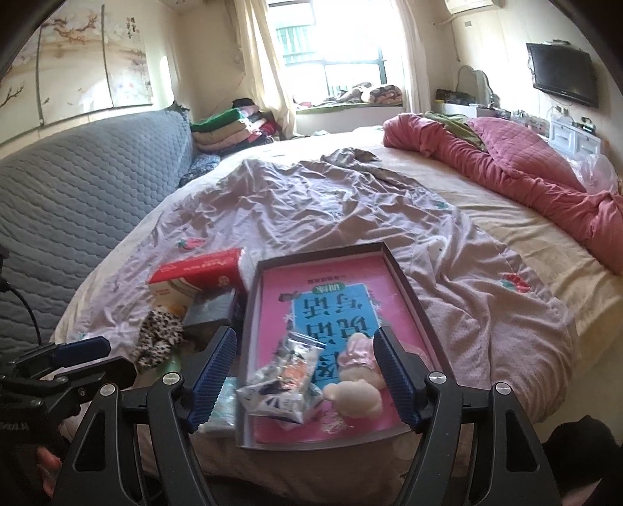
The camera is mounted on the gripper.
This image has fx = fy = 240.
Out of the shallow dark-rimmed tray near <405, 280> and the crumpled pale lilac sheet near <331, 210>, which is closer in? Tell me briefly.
The shallow dark-rimmed tray sits closer.
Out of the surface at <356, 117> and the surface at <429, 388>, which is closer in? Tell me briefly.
The surface at <429, 388> sits closer.
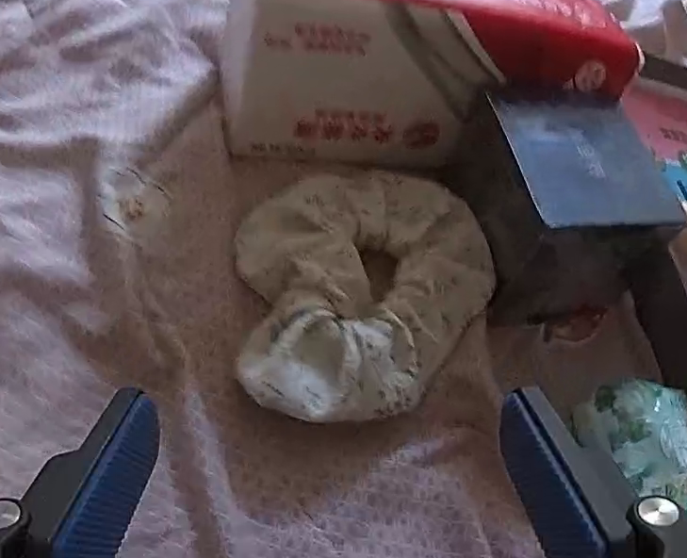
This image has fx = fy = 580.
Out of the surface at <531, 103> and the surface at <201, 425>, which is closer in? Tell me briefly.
The surface at <201, 425> sits closer.
